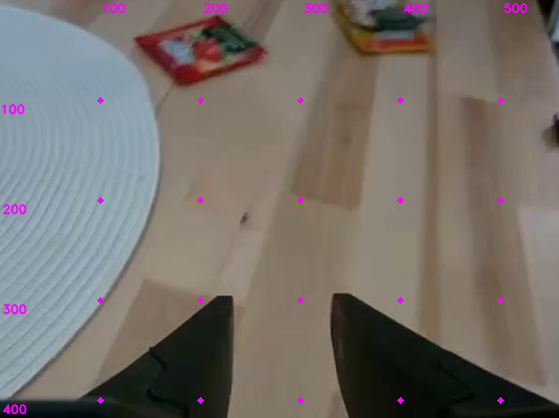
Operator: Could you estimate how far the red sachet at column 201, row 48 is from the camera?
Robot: 13.0 inches
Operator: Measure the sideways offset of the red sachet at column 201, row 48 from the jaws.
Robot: left 1.7 inches
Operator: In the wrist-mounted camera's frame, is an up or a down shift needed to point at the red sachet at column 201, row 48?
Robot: up
